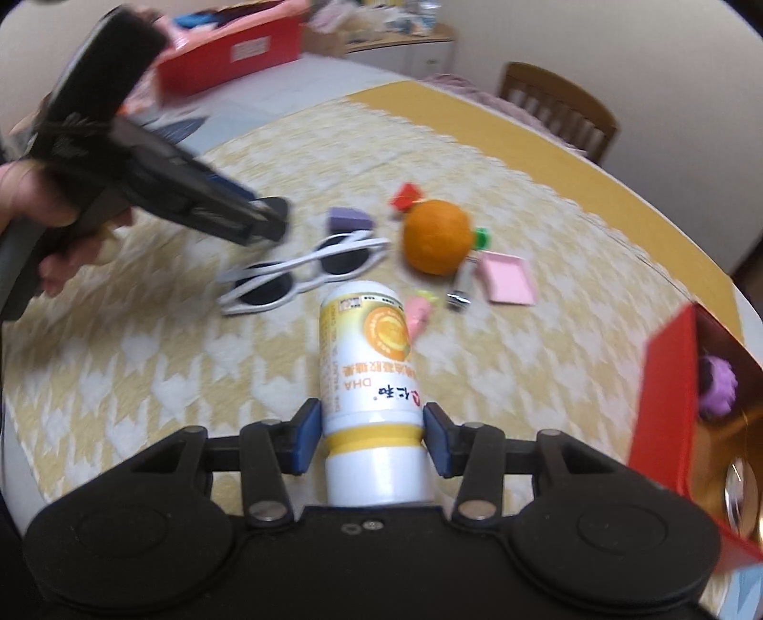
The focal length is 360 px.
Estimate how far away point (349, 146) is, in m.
0.359
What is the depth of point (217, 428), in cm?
17.9
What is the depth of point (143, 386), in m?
0.186
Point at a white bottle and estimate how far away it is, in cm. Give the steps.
Location: (370, 382)
Edge pixels: (320, 396), (419, 390)
Span in pixels = sqrt((419 - 320)**2 + (396 - 390)**2) = 99 px
True span ~ 3.8 cm
Depth = focal length * true span / span in pixels = 360 * 3.8 / 99 = 13.8 cm
